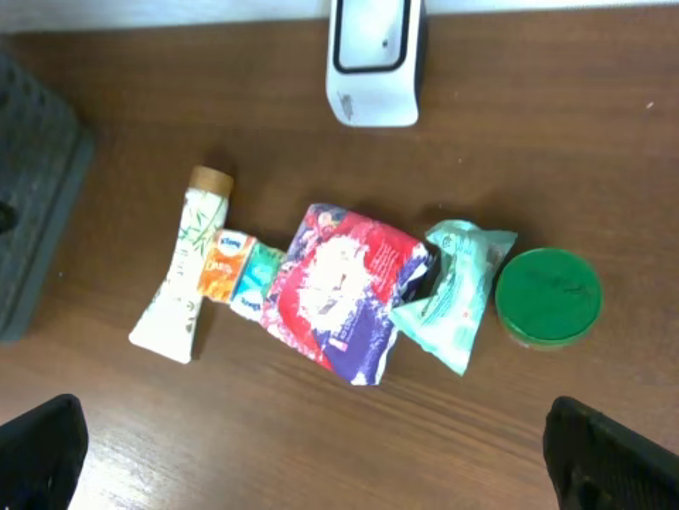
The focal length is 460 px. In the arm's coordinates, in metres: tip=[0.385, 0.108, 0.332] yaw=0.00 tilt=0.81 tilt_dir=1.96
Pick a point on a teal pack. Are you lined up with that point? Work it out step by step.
Teal pack: at (437, 319)
Going straight down, the gripper lands at: (456, 406)
Error right in the image ≈ -0.005 m
Error up in the image ≈ 0.069 m
Image right, in the arm's axes = (cos(yaw), sin(yaw)) = (cos(0.00), sin(0.00)) = (1.000, 0.000)
Image up, in the arm's axes = (-sin(yaw), cos(yaw)) = (0.000, 1.000)
Move = error right · image right + error up · image up = -0.005 · (1.000, 0.000) + 0.069 · (0.000, 1.000) = (-0.005, 0.069) m
Goal = tip + move = (0.385, 0.108) + (-0.005, 0.069) = (0.380, 0.177) m
Distance to move = √((-0.005)² + 0.069²) = 0.069 m
Lined up (within 0.02 m)? 0.069 ≥ 0.02, so no
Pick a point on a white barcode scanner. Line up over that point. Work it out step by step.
White barcode scanner: at (378, 27)
Going straight down, the gripper lands at: (456, 406)
Error right in the image ≈ -0.036 m
Error up in the image ≈ 0.345 m
Image right, in the arm's axes = (cos(yaw), sin(yaw)) = (cos(0.00), sin(0.00)) = (1.000, 0.000)
Image up, in the arm's axes = (-sin(yaw), cos(yaw)) = (0.000, 1.000)
Move = error right · image right + error up · image up = -0.036 · (1.000, 0.000) + 0.345 · (0.000, 1.000) = (-0.036, 0.345) m
Goal = tip + move = (0.385, 0.108) + (-0.036, 0.345) = (0.349, 0.453) m
Distance to move = √((-0.036)² + 0.345²) = 0.347 m
Lined up before moving (within 0.02 m)? 0.347 ≥ 0.02, so no
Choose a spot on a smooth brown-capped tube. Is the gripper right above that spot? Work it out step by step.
Smooth brown-capped tube: at (211, 182)
Going straight down, the gripper lands at: (456, 406)
Error right in the image ≈ -0.235 m
Error up in the image ≈ 0.231 m
Image right, in the arm's axes = (cos(yaw), sin(yaw)) = (cos(0.00), sin(0.00)) = (1.000, 0.000)
Image up, in the arm's axes = (-sin(yaw), cos(yaw)) = (0.000, 1.000)
Move = error right · image right + error up · image up = -0.235 · (1.000, 0.000) + 0.231 · (0.000, 1.000) = (-0.235, 0.231) m
Goal = tip + move = (0.385, 0.108) + (-0.235, 0.231) = (0.150, 0.339) m
Distance to move = √((-0.235)² + 0.231²) = 0.330 m
Lined up (within 0.02 m)? 0.330 ≥ 0.02, so no
